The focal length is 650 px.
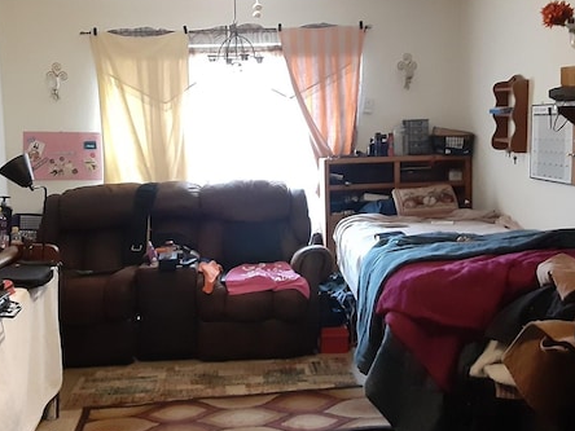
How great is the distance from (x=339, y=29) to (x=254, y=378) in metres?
2.51

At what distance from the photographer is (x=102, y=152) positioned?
4559 mm

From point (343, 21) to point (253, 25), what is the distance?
66 cm

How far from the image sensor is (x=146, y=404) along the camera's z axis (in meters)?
3.26

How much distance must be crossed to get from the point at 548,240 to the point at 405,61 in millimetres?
2220

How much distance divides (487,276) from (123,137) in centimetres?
286

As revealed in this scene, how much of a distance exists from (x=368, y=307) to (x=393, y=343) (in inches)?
12.9

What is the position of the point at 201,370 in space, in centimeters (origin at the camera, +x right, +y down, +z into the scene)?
(-48, 87, 367)

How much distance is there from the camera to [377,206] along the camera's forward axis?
4.46 meters

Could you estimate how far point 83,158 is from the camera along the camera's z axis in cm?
457

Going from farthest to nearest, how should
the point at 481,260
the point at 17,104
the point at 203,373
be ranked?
1. the point at 17,104
2. the point at 203,373
3. the point at 481,260

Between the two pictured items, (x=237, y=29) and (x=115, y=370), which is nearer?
(x=115, y=370)

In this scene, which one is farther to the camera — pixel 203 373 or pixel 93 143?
pixel 93 143

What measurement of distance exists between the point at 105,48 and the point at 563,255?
3282mm

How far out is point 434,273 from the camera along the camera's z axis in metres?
2.67

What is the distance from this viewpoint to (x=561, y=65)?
3.41 m

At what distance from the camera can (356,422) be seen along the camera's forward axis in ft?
9.91

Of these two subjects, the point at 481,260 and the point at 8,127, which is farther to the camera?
the point at 8,127

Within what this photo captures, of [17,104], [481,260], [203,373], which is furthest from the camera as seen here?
[17,104]

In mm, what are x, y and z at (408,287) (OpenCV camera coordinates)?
(493, 294, 2663)

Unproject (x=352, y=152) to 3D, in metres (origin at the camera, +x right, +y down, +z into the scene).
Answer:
(0.47, -0.46, 4.67)

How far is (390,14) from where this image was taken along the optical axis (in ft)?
15.3

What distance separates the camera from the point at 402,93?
4.76 meters
